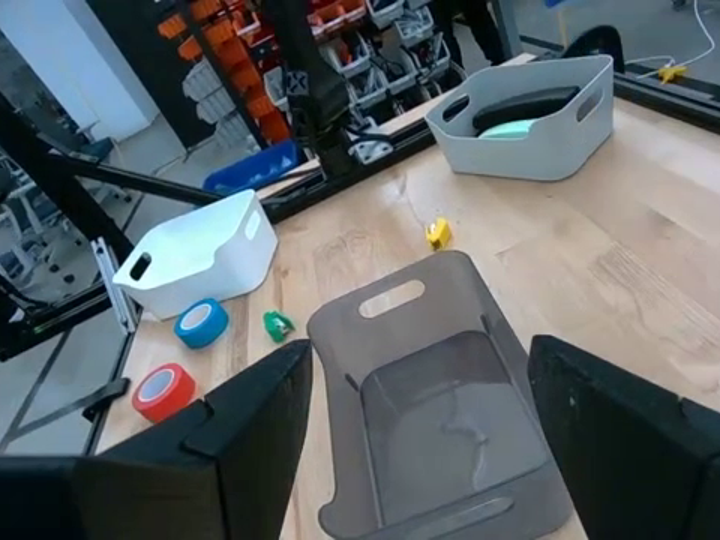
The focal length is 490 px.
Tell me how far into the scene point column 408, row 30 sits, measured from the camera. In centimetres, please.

212.0 cm

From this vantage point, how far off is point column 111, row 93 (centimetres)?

469.6 cm

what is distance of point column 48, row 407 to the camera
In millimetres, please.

2467 mm

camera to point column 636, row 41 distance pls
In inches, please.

105.4 in

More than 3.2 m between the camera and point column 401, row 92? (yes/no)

No

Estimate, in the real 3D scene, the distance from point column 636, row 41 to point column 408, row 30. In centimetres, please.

147.5 cm

